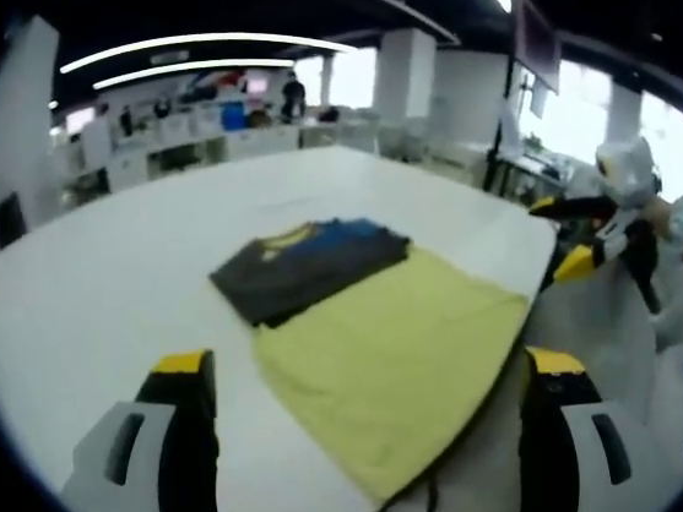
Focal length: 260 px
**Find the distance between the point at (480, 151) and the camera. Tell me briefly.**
I'd say 2.02 m.

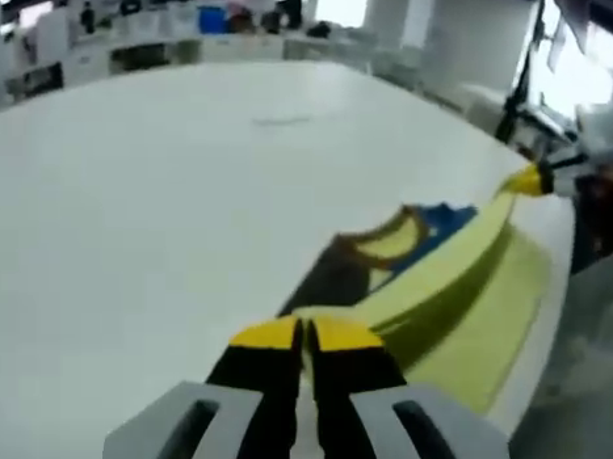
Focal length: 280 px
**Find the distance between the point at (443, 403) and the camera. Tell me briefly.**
I'd say 0.06 m.

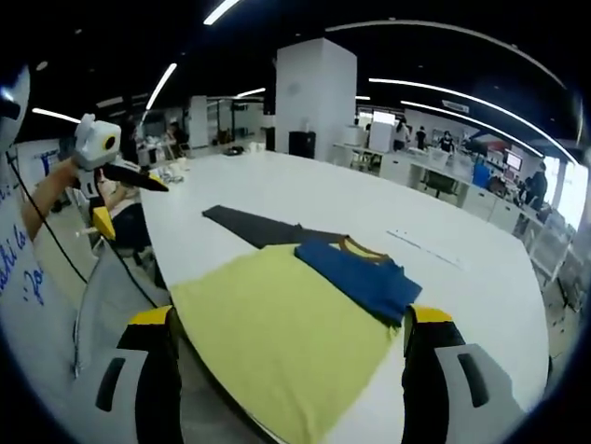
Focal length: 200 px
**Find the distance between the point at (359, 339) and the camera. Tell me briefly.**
I'd say 0.26 m.

